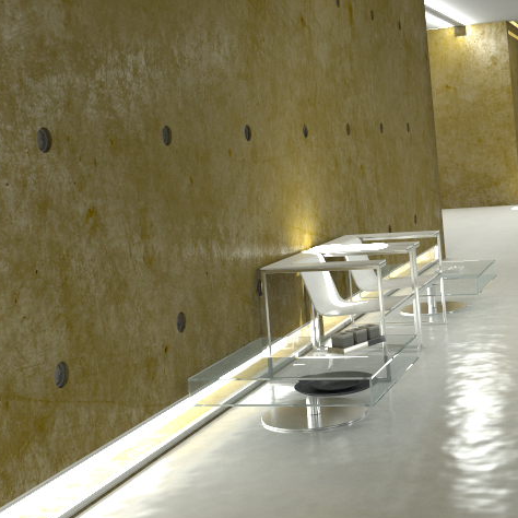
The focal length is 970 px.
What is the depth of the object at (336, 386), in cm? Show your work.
Opposite edges: (313, 385), (366, 382)
True span ≈ 25.5 cm
Span in pixels = √((366 - 313)² + (385 - 382)²) = 53 px
Depth = focal length · true span / span in pixels = 970 · 25.5 / 53 = 466.7 cm
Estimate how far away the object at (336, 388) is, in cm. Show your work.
Opposite edges: (294, 387), (368, 386)
True span ≈ 35.4 cm
Span in pixels = √((368 - 294)² + (387 - 386)²) = 74 px
Depth = focal length · true span / span in pixels = 970 · 35.4 / 74 = 464.0 cm
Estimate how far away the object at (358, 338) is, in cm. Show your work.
Opposite edges: (327, 349), (382, 334)
True span ≈ 29.2 cm
Span in pixels = √((382 - 327)² + (349 - 334)²) = 57 px
Depth = focal length · true span / span in pixels = 970 · 29.2 / 57 = 496.9 cm
